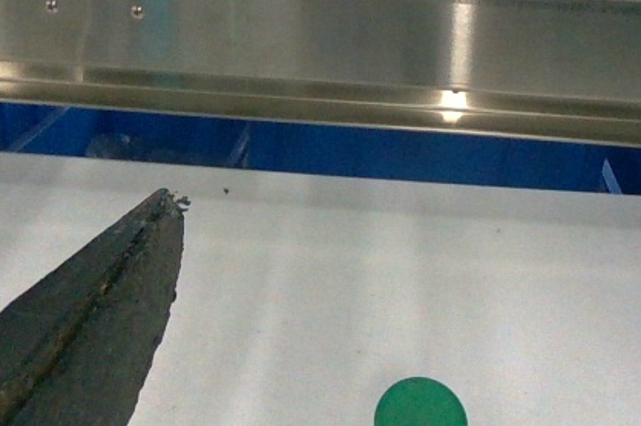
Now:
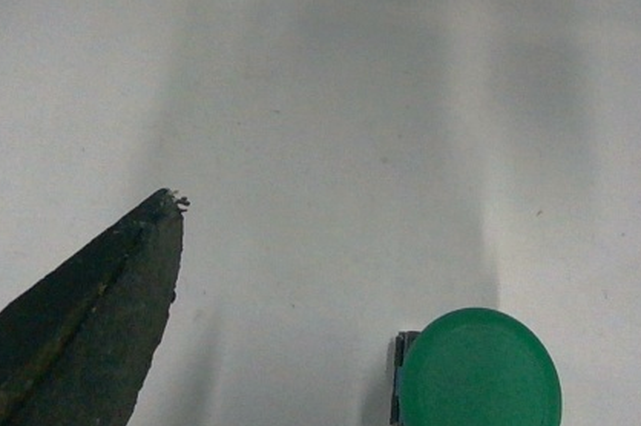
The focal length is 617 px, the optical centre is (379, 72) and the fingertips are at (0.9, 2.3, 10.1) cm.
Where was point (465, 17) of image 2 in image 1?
[407, 260]
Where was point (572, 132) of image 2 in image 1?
[482, 328]
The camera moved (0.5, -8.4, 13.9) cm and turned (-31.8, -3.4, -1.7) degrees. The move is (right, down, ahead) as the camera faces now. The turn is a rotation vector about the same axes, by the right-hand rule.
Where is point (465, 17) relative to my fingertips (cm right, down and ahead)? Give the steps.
In image 1: (407, 260)
Lens distortion: small
Without the rotation = (407, 260) rotated by (31.8, 3.4, 1.7) degrees = (444, -90)
Disparity in y = -90 − 17 = -107 px
Pixels from centre = -90 − 72 = -162 px
Depth = (focal length × move down − pixels from centre × move ahead) ÷ disparity = (617 × (-8.4) − (-162) × 13.9) ÷ (-107) = (-5182.8 − (-2251.8)) ÷ (-107) = -2931 ÷ (-107) = 27.4 cm
Right of the camera = (x − centre x) × depth ÷ focal length = (465 − 379) × 27.4 ÷ 617 = 3.8 cm
Down from the camera = (y − centre y) × depth ÷ focal length = (17 − 72) × 27.4 ÷ 617 = -2.4 cm
Offset = (right, down, depth) − fingertips = (3.8, -2.4, 27.4) − (0.9, 2.3, 10.1) = (2.9, -4.7, 17.3) cm
Would the fingertips close on that exact spot? no
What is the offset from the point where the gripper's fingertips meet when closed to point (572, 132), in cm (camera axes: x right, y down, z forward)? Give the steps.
In image 1: (482, 328)
Lens distortion: small
Without the rotation = (482, 328) rotated by (31.8, 3.4, 1.7) degrees = (511, -25)
Disparity in y = -25 − 132 = -157 px
Pixels from centre = -25 − 72 = -97 px
Depth = (focal length × move down − pixels from centre × move ahead) ÷ disparity = (617 × (-8.4) − (-97) × 13.9) ÷ (-157) = (-5182.8 − (-1348.3)) ÷ (-157) = -3834.5 ÷ (-157) = 24.4 cm
Right of the camera = (x − centre x) × depth ÷ focal length = (572 − 379) × 24.4 ÷ 617 = 7.6 cm
Down from the camera = (y − centre y) × depth ÷ focal length = (132 − 72) × 24.4 ÷ 617 = 2.4 cm
Offset = (right, down, depth) − fingertips = (7.6, 2.4, 24.4) − (0.9, 2.3, 10.1) = (6.7, 0.1, 14.3) cm
Would the fingertips close on that exact spot? no
